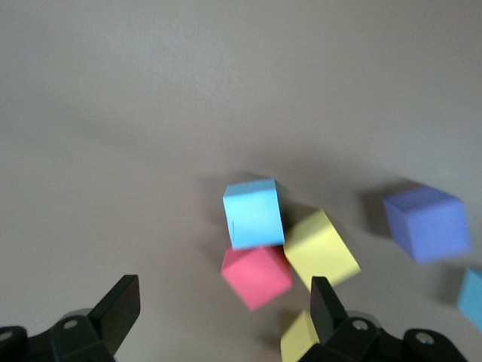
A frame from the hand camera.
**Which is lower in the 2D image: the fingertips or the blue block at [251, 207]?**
the fingertips

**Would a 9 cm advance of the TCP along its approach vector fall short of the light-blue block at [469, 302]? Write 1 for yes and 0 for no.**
1

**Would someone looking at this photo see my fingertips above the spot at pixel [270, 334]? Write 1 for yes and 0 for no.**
1

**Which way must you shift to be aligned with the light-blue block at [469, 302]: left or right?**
right

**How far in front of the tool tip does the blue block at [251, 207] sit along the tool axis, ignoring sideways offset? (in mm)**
156 mm

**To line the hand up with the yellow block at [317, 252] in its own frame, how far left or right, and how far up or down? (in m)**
right: 0.092 m, then down: 0.027 m

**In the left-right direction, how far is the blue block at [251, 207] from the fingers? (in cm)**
right: 1.9 cm

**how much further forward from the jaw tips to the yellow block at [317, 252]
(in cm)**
15.8 cm

